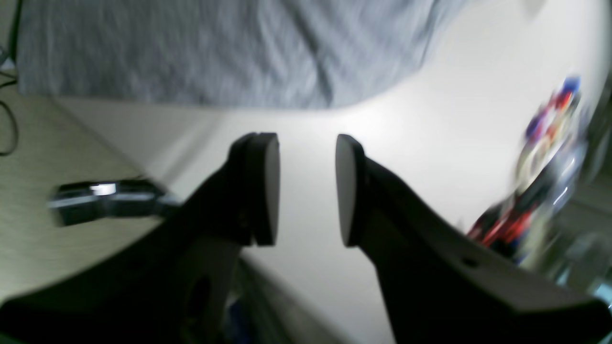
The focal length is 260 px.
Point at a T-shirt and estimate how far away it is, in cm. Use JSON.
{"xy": [215, 48], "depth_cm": 19.8}
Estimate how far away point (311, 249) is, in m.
0.33
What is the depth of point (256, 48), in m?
0.21
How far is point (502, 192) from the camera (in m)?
0.67
